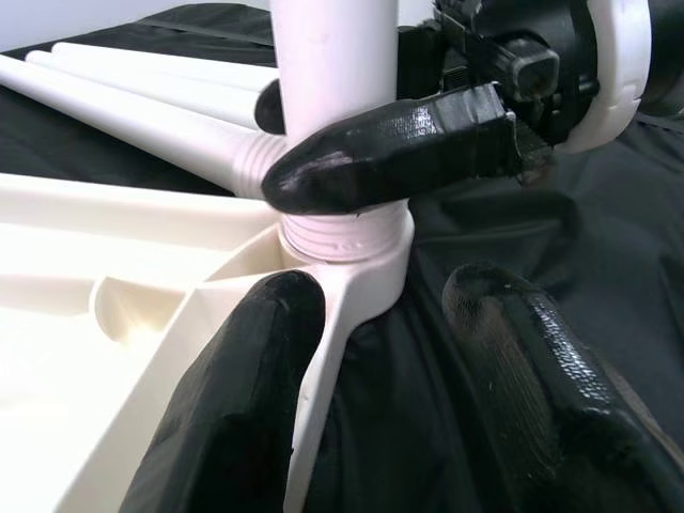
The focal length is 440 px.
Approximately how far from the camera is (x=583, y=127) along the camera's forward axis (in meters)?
0.13

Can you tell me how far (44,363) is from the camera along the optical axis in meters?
0.17

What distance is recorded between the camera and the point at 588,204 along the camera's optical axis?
239mm

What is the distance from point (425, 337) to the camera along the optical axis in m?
0.18

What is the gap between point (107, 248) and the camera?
21.9 centimetres

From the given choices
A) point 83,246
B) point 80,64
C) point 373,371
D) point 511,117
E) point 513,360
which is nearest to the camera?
point 513,360

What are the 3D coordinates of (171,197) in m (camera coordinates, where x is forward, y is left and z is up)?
(0.206, 0.084, 0.027)

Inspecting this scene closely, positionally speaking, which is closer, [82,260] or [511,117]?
[511,117]

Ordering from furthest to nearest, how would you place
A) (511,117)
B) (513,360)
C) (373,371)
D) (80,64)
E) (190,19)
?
(190,19) > (80,64) > (373,371) > (511,117) > (513,360)

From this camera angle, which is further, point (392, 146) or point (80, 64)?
point (80, 64)

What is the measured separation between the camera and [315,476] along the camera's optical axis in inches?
5.50

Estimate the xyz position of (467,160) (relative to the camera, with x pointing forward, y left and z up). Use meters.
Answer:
(0.119, -0.032, 0.026)

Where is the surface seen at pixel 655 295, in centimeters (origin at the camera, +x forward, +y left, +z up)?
(19.4, -13.7, -1.8)

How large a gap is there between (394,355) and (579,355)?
11.5 centimetres

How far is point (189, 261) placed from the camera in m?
0.21

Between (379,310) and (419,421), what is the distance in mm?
51

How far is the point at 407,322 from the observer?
187 millimetres

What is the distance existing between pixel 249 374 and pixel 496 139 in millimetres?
89

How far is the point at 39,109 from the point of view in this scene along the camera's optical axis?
35.9 cm

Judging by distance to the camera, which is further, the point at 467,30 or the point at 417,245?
the point at 417,245

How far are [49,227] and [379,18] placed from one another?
0.21m

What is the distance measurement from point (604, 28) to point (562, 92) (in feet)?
0.06

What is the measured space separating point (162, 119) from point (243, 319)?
0.23 meters
